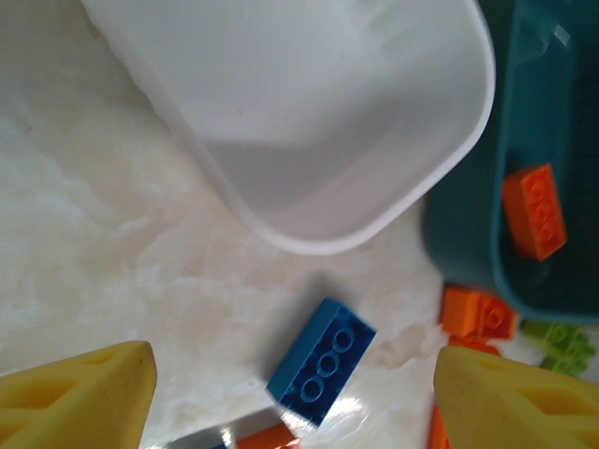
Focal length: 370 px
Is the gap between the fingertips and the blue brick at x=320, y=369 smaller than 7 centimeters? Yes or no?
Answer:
No
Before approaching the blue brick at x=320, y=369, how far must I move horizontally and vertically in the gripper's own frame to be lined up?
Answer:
Right: 1.4 centimeters / down: 9.0 centimeters
